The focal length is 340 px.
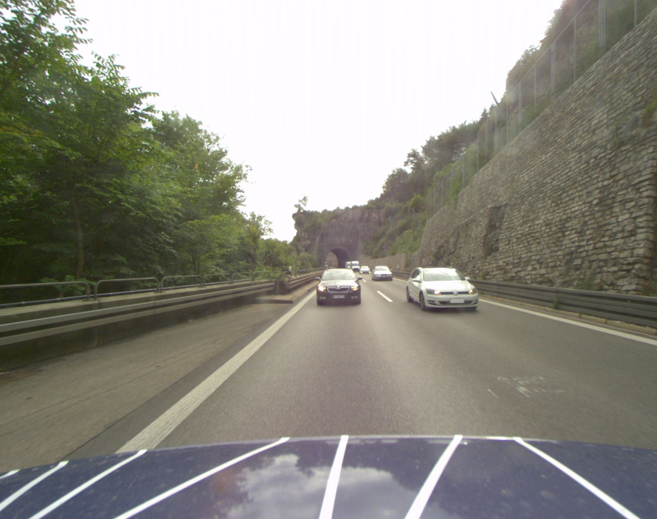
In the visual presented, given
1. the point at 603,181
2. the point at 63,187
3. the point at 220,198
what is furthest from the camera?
the point at 220,198

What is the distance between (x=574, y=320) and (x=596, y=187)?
4.27m

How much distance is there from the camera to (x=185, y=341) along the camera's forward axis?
308 inches

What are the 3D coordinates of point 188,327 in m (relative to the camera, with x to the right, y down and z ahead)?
(-3.95, 1.94, 9.72)

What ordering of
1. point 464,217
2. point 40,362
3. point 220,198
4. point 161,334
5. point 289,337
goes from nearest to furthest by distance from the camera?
1. point 40,362
2. point 289,337
3. point 161,334
4. point 220,198
5. point 464,217

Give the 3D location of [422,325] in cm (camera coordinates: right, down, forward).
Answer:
(254, 178, 884)

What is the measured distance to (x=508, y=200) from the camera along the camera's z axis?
625 inches

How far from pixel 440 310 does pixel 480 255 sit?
788cm

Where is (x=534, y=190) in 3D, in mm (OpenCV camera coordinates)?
(8514, -2809, 13503)

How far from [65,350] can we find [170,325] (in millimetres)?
2894

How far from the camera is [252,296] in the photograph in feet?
44.5

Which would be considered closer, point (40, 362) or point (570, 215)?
point (40, 362)

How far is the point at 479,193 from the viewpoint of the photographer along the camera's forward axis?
2197cm

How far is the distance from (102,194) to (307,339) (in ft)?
25.8

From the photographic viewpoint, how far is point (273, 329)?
9025 mm

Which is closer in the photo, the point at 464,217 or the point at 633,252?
the point at 633,252

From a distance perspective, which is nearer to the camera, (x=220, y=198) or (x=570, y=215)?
(x=570, y=215)

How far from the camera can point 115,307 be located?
7.43 meters

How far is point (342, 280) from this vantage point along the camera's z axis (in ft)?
51.0

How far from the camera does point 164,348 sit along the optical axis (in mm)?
7278

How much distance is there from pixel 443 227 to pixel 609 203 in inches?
790

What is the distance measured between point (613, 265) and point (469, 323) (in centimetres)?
413

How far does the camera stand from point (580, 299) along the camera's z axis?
350 inches
